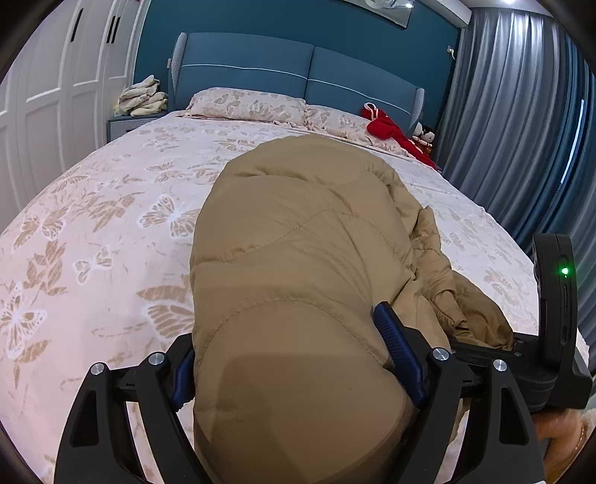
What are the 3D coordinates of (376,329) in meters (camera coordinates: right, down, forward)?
(0.036, 0.037, 0.099)

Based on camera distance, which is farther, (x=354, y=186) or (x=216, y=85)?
(x=216, y=85)

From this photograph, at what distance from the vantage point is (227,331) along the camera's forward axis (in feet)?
0.293

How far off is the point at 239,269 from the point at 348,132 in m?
1.314

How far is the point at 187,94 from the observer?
1.144 m

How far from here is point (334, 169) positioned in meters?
0.187

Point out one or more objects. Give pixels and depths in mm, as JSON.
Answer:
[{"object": "pillows", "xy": [246, 104], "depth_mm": 1032}]

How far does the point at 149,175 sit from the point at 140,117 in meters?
1.222

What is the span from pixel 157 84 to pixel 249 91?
0.809 m

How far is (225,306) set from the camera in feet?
0.323

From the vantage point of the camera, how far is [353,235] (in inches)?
5.57

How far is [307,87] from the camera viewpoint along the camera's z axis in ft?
4.301

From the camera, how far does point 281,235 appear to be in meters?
0.129

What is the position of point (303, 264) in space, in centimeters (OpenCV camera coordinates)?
(0.2, 0.7, 11.5)

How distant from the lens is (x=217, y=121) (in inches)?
37.53

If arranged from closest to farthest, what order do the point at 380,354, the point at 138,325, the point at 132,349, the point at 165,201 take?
the point at 380,354 < the point at 132,349 < the point at 138,325 < the point at 165,201

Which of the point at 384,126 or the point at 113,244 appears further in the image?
the point at 384,126

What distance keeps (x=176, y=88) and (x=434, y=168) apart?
1.849 metres
